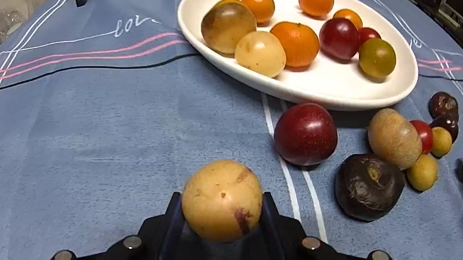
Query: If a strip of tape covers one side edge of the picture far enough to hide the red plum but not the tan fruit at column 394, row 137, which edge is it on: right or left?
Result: Left.
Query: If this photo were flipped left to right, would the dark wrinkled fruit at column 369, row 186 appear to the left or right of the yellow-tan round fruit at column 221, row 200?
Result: Left.
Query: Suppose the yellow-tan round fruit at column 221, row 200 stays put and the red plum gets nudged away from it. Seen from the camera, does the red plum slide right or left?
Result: Right.
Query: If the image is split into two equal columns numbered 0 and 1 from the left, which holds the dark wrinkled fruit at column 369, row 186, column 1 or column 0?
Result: Column 1.
